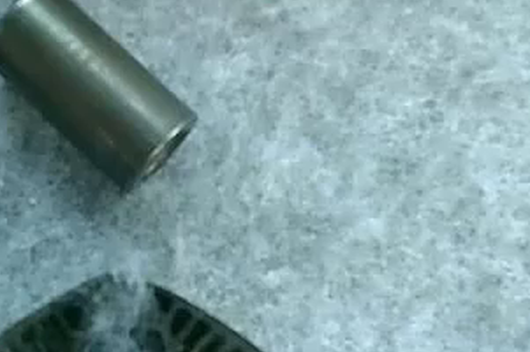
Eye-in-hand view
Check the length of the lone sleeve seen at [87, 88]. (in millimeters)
35 mm

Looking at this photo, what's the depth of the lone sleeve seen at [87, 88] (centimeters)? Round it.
13 cm

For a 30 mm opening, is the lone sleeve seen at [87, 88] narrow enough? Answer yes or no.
Yes

